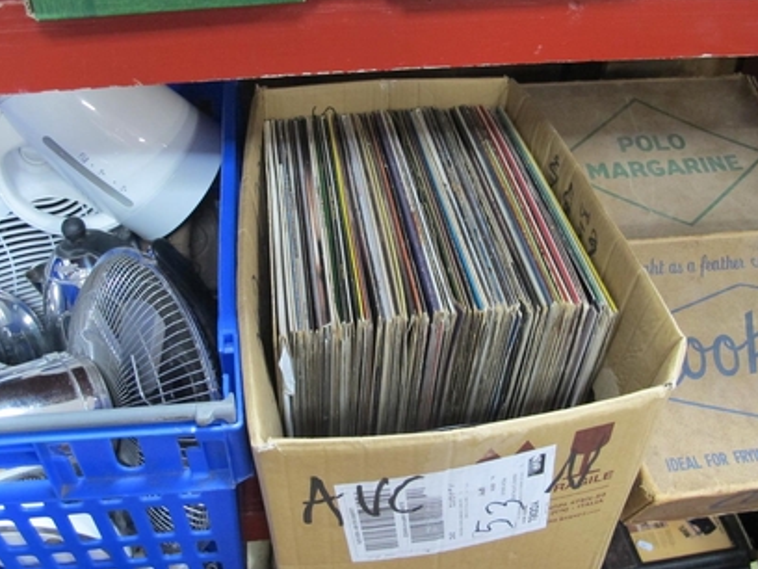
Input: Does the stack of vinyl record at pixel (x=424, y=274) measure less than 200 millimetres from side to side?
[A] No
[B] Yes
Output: A
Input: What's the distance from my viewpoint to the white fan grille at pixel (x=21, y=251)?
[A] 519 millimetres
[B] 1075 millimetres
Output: B
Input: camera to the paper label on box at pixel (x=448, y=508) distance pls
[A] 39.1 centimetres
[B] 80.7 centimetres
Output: B
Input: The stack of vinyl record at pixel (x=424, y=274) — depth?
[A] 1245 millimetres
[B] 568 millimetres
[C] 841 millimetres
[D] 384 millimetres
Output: C
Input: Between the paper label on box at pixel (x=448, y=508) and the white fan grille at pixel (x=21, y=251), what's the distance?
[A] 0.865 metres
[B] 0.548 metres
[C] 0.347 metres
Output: B
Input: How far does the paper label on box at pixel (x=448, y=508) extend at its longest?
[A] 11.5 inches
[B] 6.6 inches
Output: B
